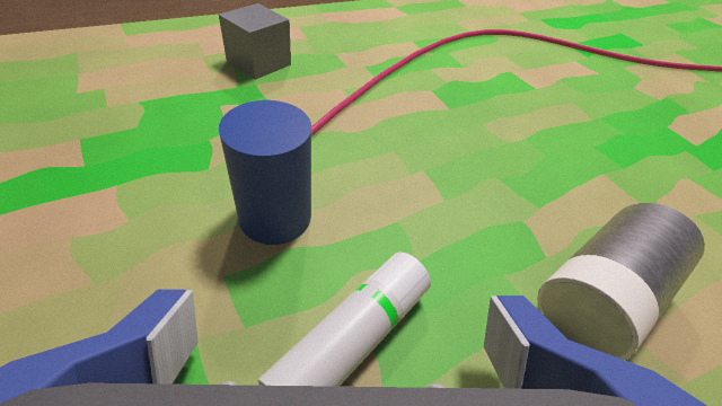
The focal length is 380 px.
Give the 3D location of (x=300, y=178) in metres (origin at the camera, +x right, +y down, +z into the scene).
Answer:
(-0.022, -0.009, 0.139)

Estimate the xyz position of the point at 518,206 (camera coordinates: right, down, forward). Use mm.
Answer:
(78, 2, 188)

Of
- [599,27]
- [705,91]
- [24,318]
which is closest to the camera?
[24,318]

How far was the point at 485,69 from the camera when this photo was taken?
11.01 inches

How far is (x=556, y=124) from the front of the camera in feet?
0.787

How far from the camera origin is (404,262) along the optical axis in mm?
137

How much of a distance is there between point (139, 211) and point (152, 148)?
42 mm

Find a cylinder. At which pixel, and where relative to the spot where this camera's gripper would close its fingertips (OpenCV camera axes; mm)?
[269, 168], offset (-25, -48, 5)

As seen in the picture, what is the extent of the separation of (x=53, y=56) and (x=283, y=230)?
8.07 inches

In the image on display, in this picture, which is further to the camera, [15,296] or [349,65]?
[349,65]

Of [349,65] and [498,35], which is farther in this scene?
[498,35]

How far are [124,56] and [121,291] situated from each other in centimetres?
17.5

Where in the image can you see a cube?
(256, 40)

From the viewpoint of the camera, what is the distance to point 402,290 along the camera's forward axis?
0.131 m

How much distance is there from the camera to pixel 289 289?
5.73 inches

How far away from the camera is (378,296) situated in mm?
127

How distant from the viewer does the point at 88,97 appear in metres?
0.212

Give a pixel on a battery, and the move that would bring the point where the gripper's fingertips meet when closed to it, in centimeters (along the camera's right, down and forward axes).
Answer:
(353, 327), offset (0.4, 0.2, -0.3)

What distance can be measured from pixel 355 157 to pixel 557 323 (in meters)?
0.118

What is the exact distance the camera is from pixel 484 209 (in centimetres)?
18.4
